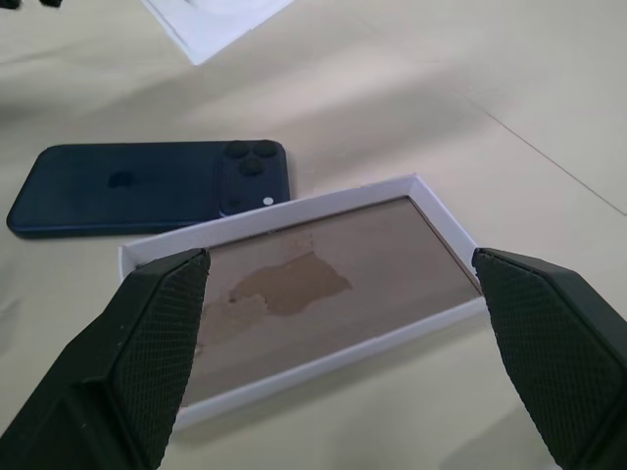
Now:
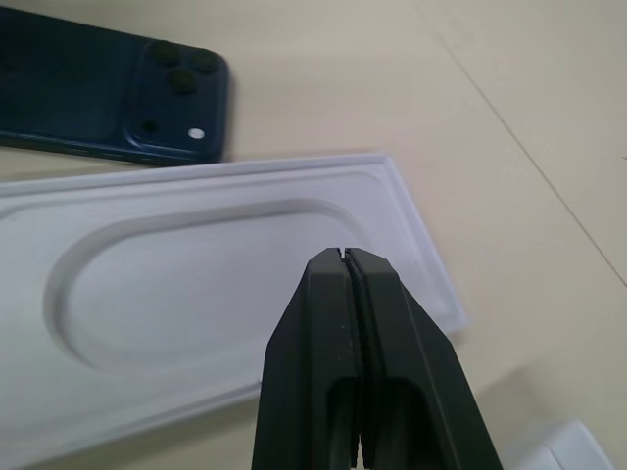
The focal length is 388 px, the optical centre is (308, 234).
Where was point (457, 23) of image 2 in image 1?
[469, 67]
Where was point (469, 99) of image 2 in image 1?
[493, 126]
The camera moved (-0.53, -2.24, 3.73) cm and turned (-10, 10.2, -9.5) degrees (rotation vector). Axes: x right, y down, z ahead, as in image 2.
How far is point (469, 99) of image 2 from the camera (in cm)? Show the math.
In image 1: (493, 126)
Lens distortion: small
With the camera's turn undone = (493, 126) rotated by (10, -10.2, 9.5) degrees = (442, 86)
Shift in x = 442 − 469 = -27 px
Pixels from centre = 442 − 308 = 134 px
Depth = (focal length × move right − pixels from centre × move ahead) ÷ shift = (388 × (-0.53) − 134 × 3.73) ÷ (-27) = (-205.64 − 499.82) ÷ (-27) = -705.46 ÷ (-27) = 26.1 cm
